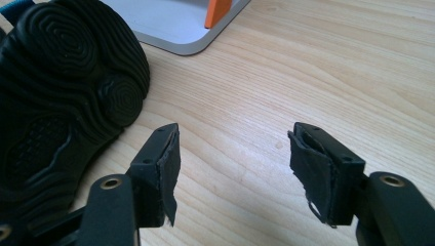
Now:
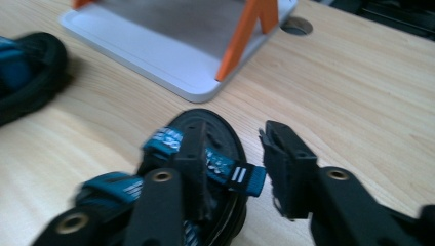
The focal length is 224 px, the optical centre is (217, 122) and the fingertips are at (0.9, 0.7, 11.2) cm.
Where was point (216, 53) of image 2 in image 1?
[204, 3]
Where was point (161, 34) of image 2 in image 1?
out of view
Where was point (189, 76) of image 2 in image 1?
[176, 28]
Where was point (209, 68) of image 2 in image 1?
[198, 18]
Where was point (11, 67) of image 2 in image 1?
out of view
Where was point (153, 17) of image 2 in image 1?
out of view
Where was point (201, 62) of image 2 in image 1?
[189, 13]
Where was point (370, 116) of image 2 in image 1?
[390, 44]
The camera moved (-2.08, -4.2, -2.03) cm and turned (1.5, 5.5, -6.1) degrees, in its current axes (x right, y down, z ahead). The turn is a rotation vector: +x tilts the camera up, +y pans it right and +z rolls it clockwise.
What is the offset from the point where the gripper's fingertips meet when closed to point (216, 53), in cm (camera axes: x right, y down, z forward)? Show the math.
In image 1: (204, 3)
Lens distortion: small
Without the rotation = (204, 3) rotated by (-1.5, -5.5, 6.1) degrees = (195, 8)
Disparity in y = 8 - 53 = -45 px
Pixels from centre = 8 - 122 = -114 px
Depth = (focal length × move down - pixels from centre × move ahead) / disparity = (224 × (-4.2) - (-114) × (-2.03)) / (-45) = (-940.8 - 231.42) / (-45) = -1172.22 / (-45) = 26.0 cm
Right of the camera = (x - centre x) × depth / focal length = (216 - 217) × 26.0 / 224 = -0.1 cm
Down from the camera = (y - centre y) × depth / focal length = (53 - 122) × 26.0 / 224 = -8.0 cm
From the fingertips = (right, down, depth) - fingertips = (-0.1, -8.0, 26.0) - (0.9, 0.7, 11.2) = (-1.0, -8.7, 14.8) cm
Would the fingertips close on that exact spot? no
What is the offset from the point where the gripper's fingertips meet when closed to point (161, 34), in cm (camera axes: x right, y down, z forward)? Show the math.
In image 1: out of view, so can't triangulate
Depth ≈ 28.3 cm
Right of the camera ≈ -7.1 cm
Down from the camera ≈ -11.3 cm
From the fingertips = (right, down, depth) - fingertips = (-7.1, -11.3, 28.3) - (0.9, 0.7, 11.2) = (-8.0, -12.0, 17.1) cm
Would the fingertips close on that exact spot? no
